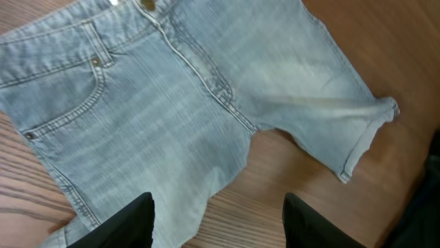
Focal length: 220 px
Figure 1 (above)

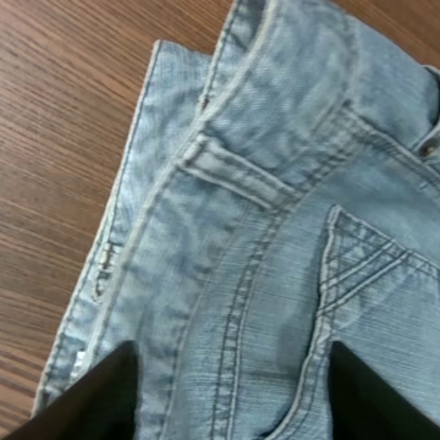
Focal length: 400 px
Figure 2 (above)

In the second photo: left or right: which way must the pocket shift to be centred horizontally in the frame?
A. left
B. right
A
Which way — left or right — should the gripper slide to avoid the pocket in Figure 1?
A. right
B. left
A
